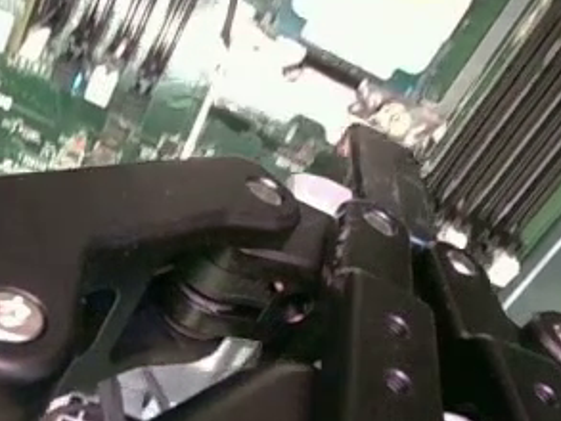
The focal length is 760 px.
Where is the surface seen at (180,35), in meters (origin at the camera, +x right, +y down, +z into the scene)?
(-0.029, -0.051, 0.222)

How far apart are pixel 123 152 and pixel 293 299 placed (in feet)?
0.477

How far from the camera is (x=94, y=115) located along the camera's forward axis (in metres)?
0.239

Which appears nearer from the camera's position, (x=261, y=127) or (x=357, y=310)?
(x=357, y=310)

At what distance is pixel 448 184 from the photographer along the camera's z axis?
24.1 centimetres

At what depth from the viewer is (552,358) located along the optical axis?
11.1 centimetres

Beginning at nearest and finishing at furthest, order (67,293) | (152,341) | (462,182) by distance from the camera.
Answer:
(67,293), (152,341), (462,182)

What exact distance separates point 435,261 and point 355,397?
5.2 cm

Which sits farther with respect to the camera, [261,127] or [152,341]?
[261,127]

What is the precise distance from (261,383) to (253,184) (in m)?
0.039

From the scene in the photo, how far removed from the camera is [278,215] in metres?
0.110

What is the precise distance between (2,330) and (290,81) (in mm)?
164

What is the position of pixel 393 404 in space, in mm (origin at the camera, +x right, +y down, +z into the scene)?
(12, 20, 78)

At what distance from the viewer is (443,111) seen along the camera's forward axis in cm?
23.0

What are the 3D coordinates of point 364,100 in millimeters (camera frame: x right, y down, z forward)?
(25, -33, 226)

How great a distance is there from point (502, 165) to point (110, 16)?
0.127m

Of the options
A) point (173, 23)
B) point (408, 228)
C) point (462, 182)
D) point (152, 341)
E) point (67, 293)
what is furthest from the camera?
point (462, 182)

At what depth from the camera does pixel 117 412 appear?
23.2 centimetres

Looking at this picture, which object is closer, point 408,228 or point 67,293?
point 67,293

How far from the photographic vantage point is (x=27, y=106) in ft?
0.783

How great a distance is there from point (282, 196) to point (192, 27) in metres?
0.120

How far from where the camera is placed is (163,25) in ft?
0.721

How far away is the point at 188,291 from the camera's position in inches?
4.24
